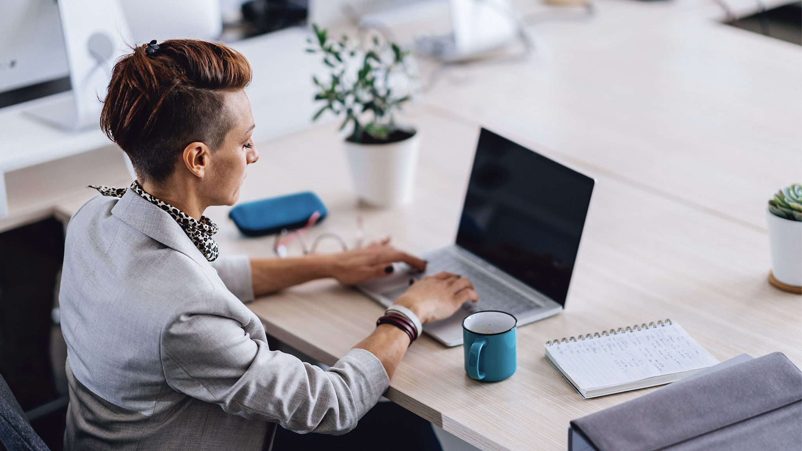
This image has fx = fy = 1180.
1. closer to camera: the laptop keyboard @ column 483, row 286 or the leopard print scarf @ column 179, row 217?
The leopard print scarf.
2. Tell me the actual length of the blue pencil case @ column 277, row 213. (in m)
0.17 metres.
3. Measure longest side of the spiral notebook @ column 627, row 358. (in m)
0.23 metres.
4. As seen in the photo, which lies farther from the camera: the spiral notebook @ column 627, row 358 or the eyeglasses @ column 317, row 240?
The eyeglasses.
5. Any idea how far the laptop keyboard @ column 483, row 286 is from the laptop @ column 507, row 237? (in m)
0.09 metres.
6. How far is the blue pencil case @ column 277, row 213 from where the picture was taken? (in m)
2.14 metres.
